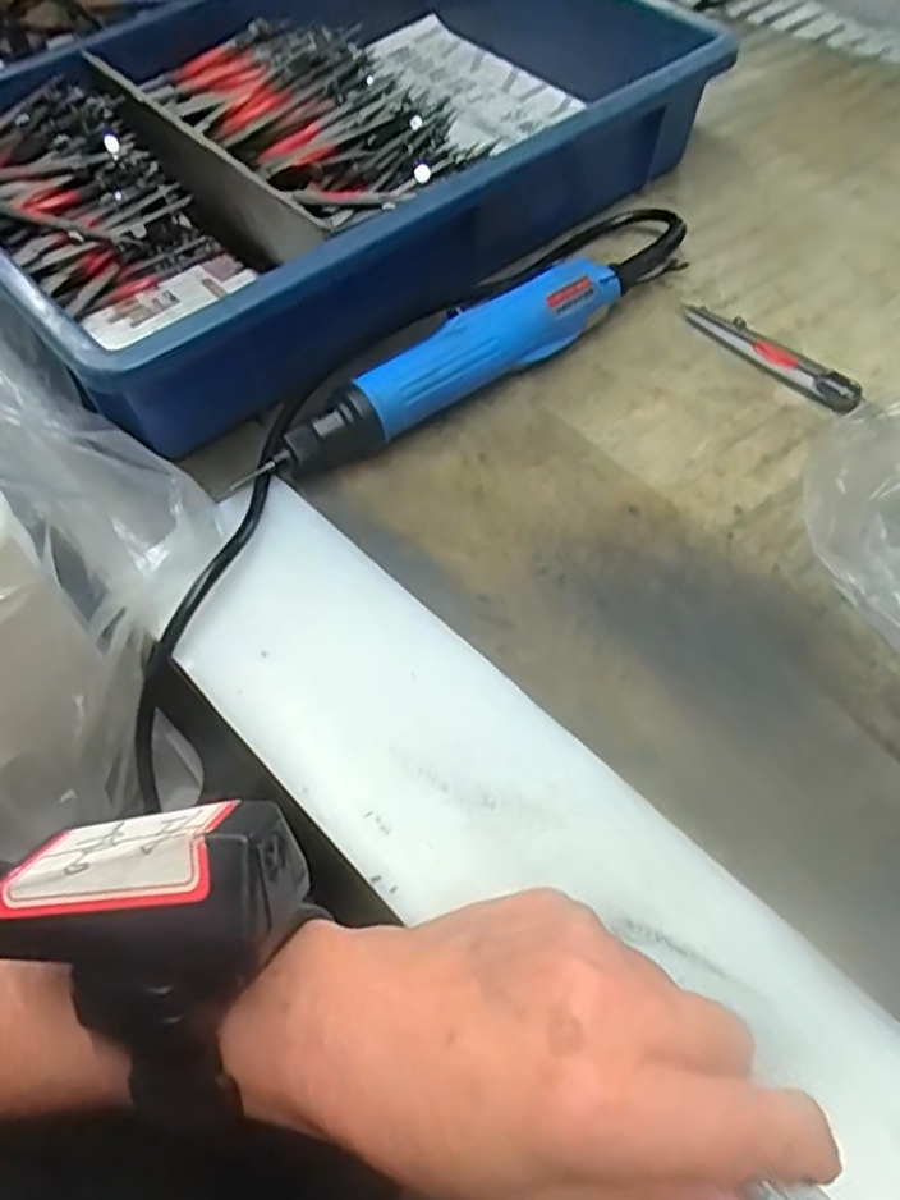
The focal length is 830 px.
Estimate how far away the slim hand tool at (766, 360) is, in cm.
44.3
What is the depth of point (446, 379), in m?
0.41
